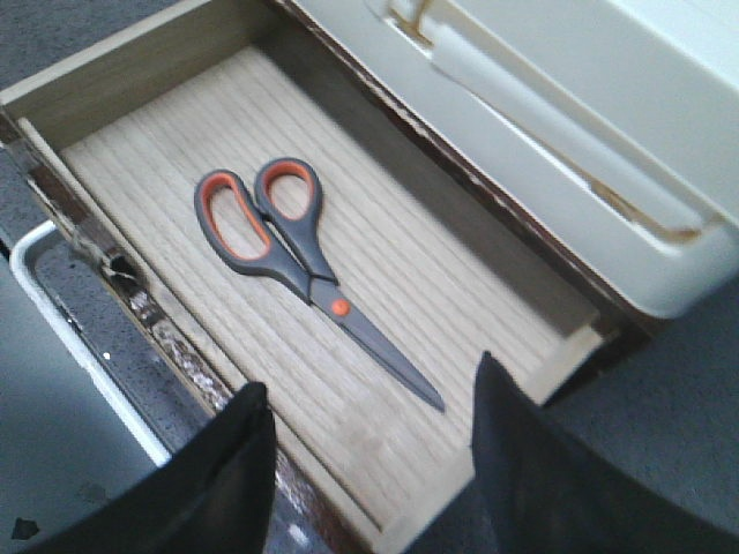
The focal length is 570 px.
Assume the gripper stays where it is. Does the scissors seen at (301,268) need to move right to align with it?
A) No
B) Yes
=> B)
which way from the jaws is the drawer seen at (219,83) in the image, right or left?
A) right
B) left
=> B)
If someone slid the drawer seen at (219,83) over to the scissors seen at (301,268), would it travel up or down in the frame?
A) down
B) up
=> A)
